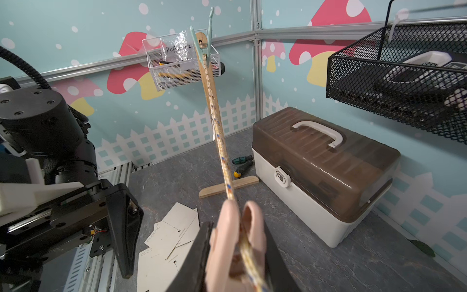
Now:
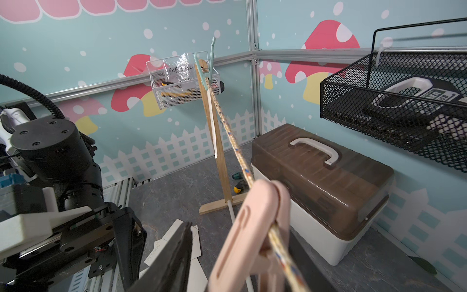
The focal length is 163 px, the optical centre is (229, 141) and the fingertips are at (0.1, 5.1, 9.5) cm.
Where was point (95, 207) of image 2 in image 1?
[88, 183]
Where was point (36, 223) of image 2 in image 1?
[18, 194]
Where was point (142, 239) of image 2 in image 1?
[138, 217]
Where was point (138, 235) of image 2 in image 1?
[134, 213]
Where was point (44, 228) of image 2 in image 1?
[28, 200]
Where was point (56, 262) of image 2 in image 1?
[48, 238]
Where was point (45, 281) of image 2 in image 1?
[39, 257]
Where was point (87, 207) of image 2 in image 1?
[79, 183]
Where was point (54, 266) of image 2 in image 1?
[47, 242]
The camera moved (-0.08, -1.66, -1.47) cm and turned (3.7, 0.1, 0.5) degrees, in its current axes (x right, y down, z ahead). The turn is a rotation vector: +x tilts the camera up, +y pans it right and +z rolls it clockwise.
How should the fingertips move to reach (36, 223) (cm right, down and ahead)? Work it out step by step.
In image 1: (18, 194)
Lens distortion: small
Corrected for the turn = (18, 194) rotated by (-3.7, -0.1, -0.5) degrees = (13, 208)
Parallax in x = 13 - 36 = -23 px
Pixels from centre = 13 - 229 = -216 px
Depth = (focal length * move right - pixels from centre * move ahead) / parallax = (163 * (-0.08) - (-216) * (-1.47)) / (-23) = (-13.04 - 317.52) / (-23) = -330.56 / (-23) = 14.4 cm
Right of the camera: about -17.1 cm
Down from the camera: about 6.8 cm
From the fingertips = (right, down, depth) - fingertips = (-17.1, 6.8, 14.4) - (0.1, 5.1, 9.5) = (-17.2, 1.7, 4.9) cm
If I closed now, would that point be between the fingertips? no
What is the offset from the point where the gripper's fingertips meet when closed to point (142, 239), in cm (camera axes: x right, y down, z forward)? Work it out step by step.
In image 1: (138, 217)
Lens distortion: small
Corrected for the turn = (138, 217) rotated by (-3.7, -0.1, -0.5) degrees = (135, 231)
Parallax in y = 231 - 239 = -8 px, too small to triangulate
Depth: about 21.7 cm
Right of the camera: about -11.6 cm
Down from the camera: about 12.1 cm
From the fingertips = (right, down, depth) - fingertips = (-11.6, 12.1, 21.7) - (0.1, 5.1, 9.5) = (-11.7, 7.0, 12.2) cm
If I closed now, would that point be between the fingertips? no
